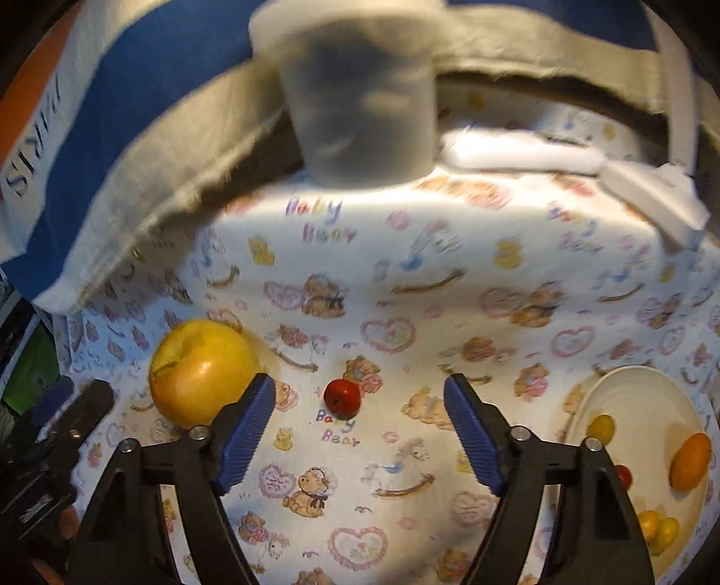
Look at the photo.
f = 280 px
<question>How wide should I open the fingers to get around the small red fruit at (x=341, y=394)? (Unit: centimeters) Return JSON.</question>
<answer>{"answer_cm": 2.6}</answer>
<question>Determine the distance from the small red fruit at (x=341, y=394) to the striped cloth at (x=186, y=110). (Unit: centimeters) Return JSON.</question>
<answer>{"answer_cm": 19.6}</answer>
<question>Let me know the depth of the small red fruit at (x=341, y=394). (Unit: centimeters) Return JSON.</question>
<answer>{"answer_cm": 18.5}</answer>
